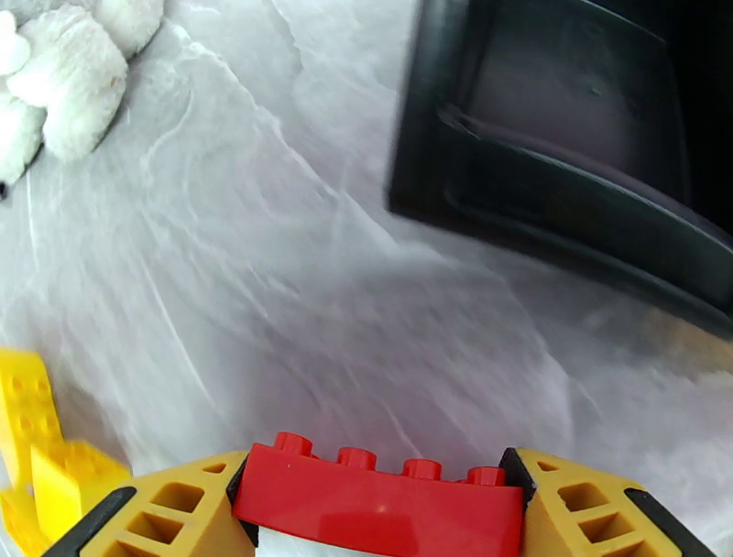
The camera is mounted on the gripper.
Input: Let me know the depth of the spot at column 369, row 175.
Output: 12.5 cm
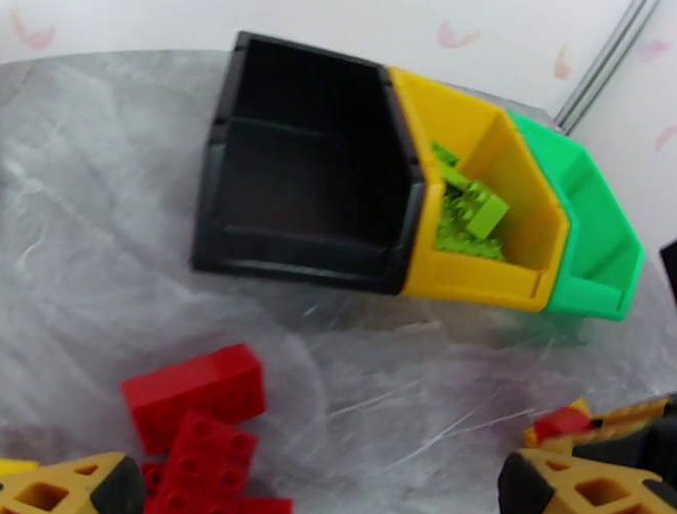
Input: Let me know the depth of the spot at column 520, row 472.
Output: 8.0 cm
